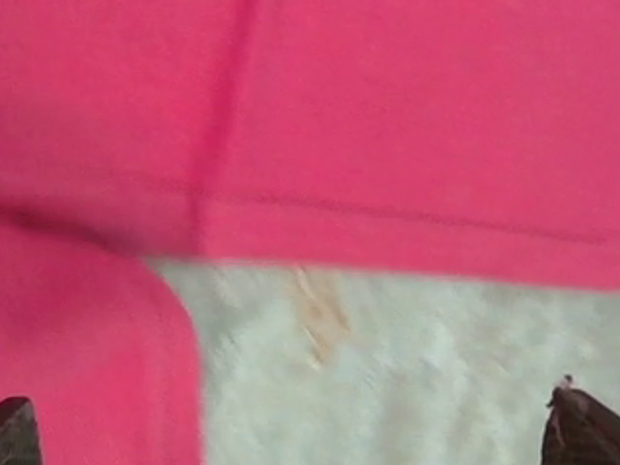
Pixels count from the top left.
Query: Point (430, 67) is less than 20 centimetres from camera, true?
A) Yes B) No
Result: B) No
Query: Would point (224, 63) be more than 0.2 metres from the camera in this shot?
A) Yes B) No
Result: A) Yes
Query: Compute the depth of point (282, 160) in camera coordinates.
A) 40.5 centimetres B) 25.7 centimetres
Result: B) 25.7 centimetres
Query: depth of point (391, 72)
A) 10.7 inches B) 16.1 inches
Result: A) 10.7 inches
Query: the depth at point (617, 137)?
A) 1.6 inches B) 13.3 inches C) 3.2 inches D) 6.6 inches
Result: B) 13.3 inches
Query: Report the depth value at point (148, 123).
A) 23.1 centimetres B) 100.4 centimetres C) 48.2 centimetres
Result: A) 23.1 centimetres
